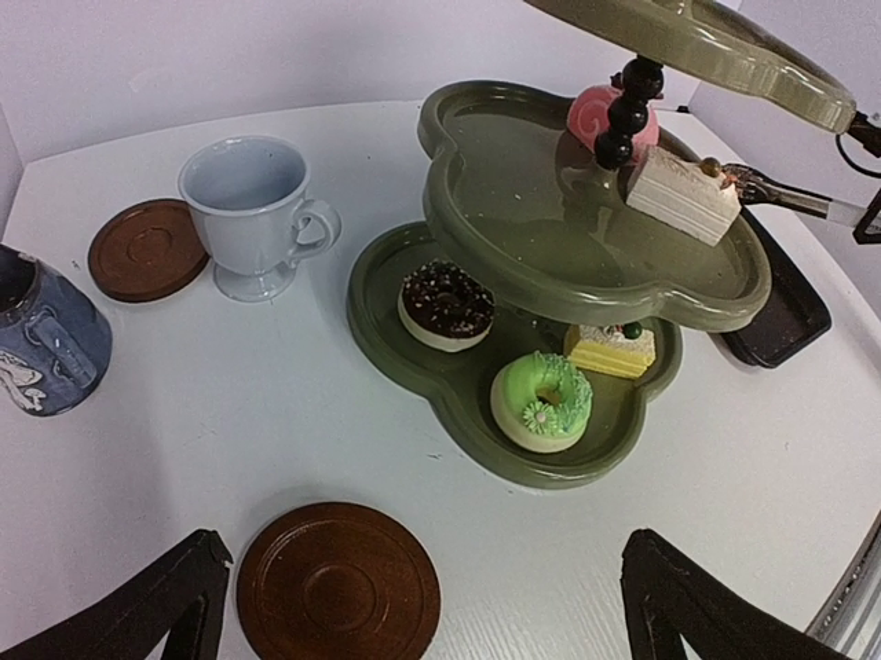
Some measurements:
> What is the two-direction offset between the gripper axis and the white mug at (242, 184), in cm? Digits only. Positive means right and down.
[-13.1, -4.5]
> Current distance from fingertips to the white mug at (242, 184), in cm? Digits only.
29.2
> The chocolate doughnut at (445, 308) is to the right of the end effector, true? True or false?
True
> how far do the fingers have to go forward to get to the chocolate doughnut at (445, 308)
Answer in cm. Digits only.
23.2
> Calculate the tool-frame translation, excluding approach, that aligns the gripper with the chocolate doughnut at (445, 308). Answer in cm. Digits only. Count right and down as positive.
[1.3, 4.1]
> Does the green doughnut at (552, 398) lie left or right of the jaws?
right
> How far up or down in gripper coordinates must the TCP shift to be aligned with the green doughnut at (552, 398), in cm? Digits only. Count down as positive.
8.6
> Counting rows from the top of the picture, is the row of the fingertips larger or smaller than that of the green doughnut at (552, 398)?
Larger
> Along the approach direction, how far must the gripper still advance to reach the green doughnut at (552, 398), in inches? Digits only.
7.4
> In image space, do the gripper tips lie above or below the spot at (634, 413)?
Below
